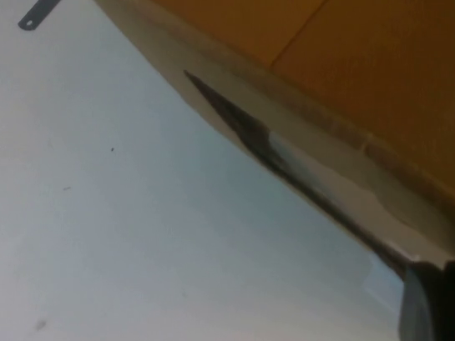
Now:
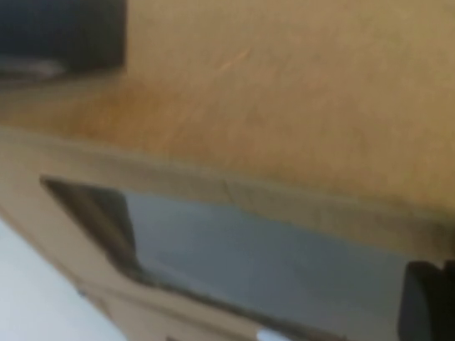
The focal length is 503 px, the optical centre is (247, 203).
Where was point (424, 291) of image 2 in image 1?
on the gripper
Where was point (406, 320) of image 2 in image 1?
on the gripper
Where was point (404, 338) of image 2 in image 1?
on the gripper
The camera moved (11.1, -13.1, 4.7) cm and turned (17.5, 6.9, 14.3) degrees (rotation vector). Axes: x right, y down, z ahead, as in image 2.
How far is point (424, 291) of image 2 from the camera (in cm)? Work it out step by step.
Match in image 1: it moves with the camera, so can't triangulate
Estimated depth ≈ 9.9 cm
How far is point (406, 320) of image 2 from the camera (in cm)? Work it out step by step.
Match in image 1: it moves with the camera, so can't triangulate
Estimated depth ≈ 11.6 cm
